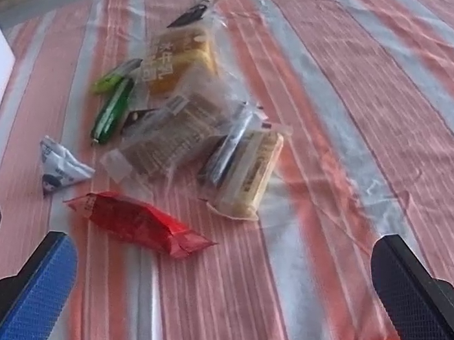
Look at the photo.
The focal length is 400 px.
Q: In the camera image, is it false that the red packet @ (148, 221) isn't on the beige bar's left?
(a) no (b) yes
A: b
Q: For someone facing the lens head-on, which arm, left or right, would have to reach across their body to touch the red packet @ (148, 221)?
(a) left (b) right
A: a
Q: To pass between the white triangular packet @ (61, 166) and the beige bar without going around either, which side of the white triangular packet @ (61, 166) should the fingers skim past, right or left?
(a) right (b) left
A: a
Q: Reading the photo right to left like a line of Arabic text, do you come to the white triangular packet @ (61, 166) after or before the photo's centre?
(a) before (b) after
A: b
